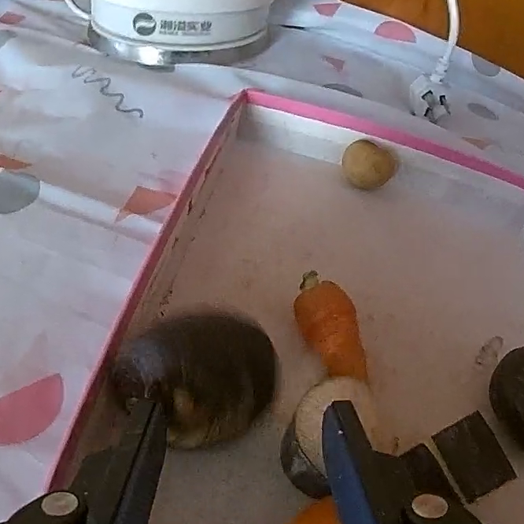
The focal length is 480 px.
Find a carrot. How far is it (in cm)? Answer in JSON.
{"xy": [329, 326], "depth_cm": 16.7}
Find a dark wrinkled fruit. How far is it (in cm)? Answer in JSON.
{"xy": [201, 378], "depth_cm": 13.4}
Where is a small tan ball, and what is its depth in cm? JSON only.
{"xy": [368, 165], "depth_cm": 23.6}
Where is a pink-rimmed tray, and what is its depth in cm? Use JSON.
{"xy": [165, 243], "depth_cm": 17.0}
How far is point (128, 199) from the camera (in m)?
0.222
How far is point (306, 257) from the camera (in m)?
0.210
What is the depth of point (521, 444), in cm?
15.3
